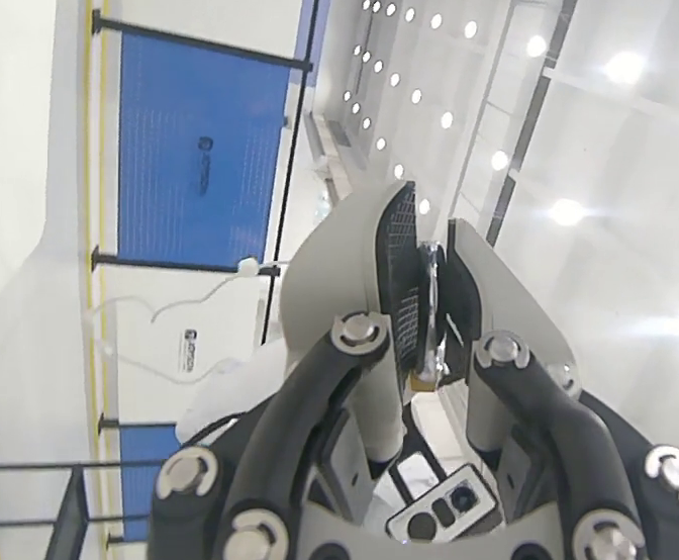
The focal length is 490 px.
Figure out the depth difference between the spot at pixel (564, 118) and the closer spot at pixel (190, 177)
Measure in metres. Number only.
4.75
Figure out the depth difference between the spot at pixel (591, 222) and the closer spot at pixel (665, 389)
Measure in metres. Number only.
1.30
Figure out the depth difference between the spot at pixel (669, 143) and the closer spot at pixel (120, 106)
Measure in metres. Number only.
3.07
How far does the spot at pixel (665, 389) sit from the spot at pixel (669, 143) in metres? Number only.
3.61
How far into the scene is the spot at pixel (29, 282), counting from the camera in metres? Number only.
2.67
